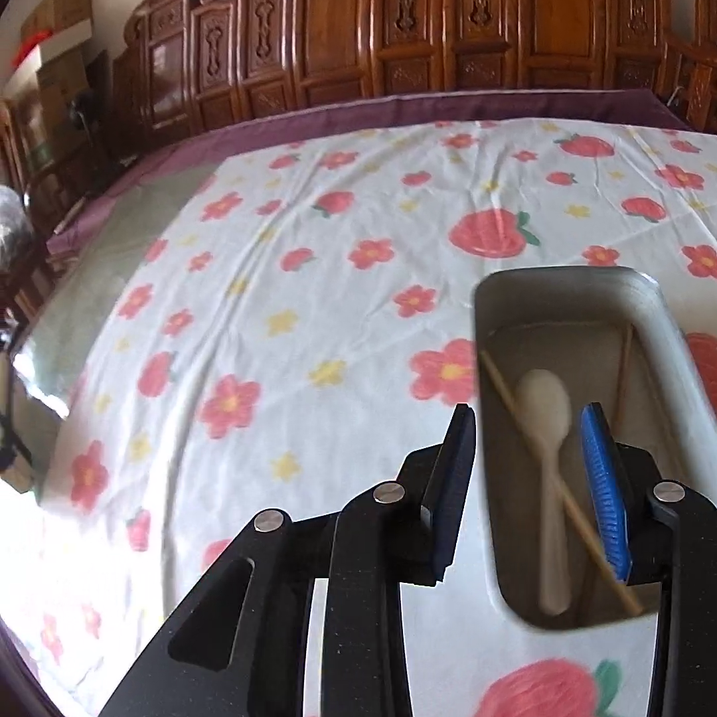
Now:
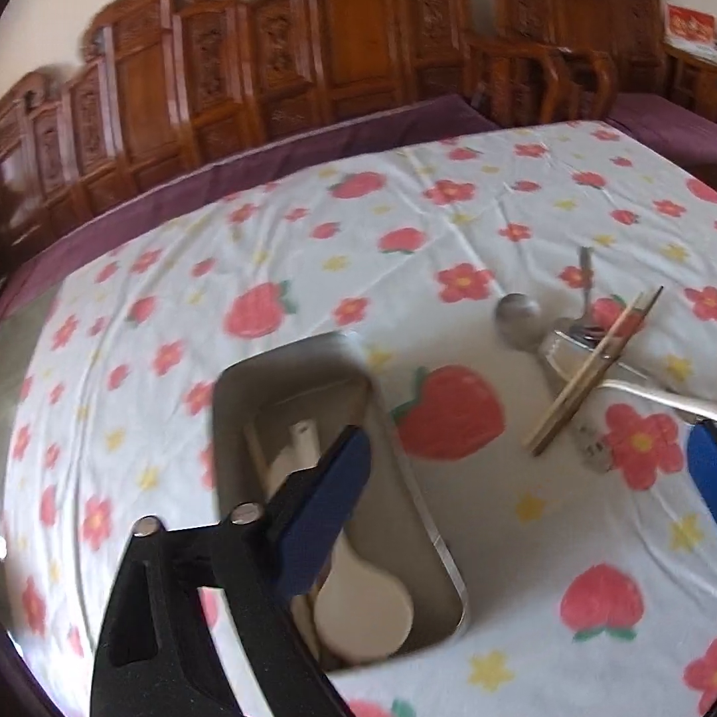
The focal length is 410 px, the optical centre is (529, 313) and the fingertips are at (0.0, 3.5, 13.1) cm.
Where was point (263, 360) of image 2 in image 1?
[535, 275]
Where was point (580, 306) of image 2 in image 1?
out of view
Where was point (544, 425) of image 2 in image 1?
out of view
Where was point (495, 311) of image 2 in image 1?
out of view
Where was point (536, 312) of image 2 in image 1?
out of view
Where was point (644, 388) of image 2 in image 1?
out of view
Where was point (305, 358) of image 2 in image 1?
[580, 285]
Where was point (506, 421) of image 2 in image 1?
out of view
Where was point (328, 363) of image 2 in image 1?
[602, 298]
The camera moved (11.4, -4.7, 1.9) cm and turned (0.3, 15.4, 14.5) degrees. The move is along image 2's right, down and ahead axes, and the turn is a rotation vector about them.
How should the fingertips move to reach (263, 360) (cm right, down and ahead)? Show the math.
In image 1: (535, 275)
Lens distortion: too large to triangulate
Depth: about 23.7 cm
Right of the camera: about -18.3 cm
Down from the camera: about 3.2 cm
Offset = (right, down, depth) - fingertips = (-18.3, 3.2, 23.7) - (0.0, 3.5, 13.1) = (-18.3, -0.3, 10.6) cm
Between the fingers? no
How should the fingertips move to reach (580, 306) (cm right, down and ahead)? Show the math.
In image 1: out of view, so can't triangulate
Depth: about 36.7 cm
Right of the camera = (x - centre x) * depth / focal length = (580 - 529) * 36.7 / 410 = 4.6 cm
Down from the camera = (y - centre y) * depth / focal length = (306 - 313) * 36.7 / 410 = -0.6 cm
Offset = (right, down, depth) - fingertips = (4.6, -0.6, 36.7) - (0.0, 3.5, 13.1) = (4.6, -4.1, 23.6) cm
Between the fingers? no
